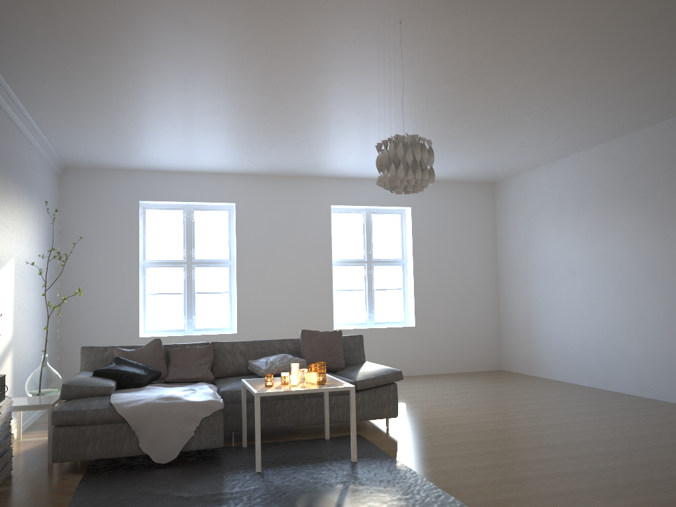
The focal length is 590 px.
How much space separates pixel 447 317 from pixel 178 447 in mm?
5307

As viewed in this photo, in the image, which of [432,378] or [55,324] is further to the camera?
[432,378]

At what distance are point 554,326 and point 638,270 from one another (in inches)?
61.8

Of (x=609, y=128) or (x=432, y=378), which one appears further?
(x=432, y=378)

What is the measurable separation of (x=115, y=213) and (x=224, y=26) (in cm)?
430

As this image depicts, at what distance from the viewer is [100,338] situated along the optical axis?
7.15 m

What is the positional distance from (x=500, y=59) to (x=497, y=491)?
2917 mm

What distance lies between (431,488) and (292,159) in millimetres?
4607

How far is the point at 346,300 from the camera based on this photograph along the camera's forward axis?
833 centimetres

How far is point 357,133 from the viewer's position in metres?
5.98

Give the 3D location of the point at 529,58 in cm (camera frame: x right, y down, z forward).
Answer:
(138, -147, 421)

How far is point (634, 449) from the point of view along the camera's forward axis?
4.07 metres

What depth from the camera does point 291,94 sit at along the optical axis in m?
4.82

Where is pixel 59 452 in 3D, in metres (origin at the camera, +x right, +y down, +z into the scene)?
(-1.77, 1.21, 3.73)

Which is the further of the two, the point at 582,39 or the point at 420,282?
the point at 420,282

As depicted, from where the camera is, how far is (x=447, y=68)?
4.37 meters

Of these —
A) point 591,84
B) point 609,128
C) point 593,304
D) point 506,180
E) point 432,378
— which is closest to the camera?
point 591,84

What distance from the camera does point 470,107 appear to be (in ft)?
17.3

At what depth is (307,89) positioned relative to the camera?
472 cm

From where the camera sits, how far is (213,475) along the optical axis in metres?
3.67

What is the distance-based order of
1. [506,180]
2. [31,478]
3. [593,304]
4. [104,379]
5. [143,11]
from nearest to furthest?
[143,11] < [31,478] < [104,379] < [593,304] < [506,180]

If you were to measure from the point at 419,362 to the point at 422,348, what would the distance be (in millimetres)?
199

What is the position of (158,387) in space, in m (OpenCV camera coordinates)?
(-1.36, 0.95, 4.43)
